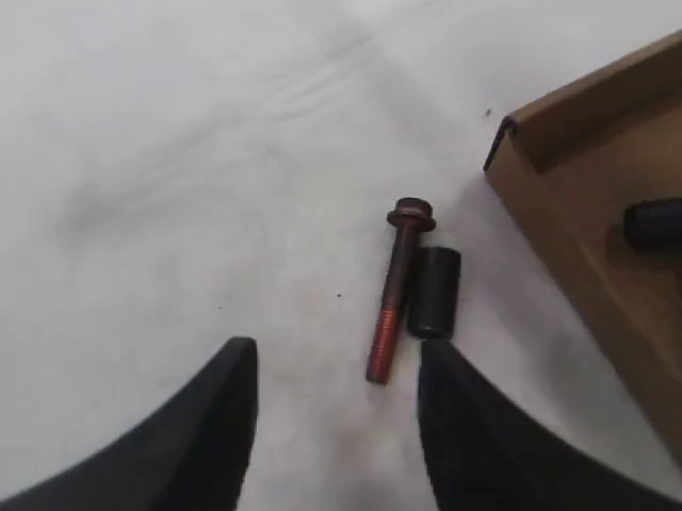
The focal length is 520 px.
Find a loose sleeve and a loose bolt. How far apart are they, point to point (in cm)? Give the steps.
Loose sleeve: at (436, 290), depth ≈ 19.8 cm
Loose bolt: at (400, 287), depth ≈ 20.3 cm
Offset across the image ≈ 1.3 cm
Depth offset = 20.3 − 19.8 = 0.5 cm
Straight-line distance = √(offset across the image² + depth offset²) = √(1.3² + 0.5²) = 1.4 cm
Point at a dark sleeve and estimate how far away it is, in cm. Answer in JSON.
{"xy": [651, 225], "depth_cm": 20.4}
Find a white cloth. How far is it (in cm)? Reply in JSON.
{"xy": [160, 160], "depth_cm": 24.7}
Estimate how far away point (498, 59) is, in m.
0.256
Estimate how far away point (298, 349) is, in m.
0.208
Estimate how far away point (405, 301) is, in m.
0.205
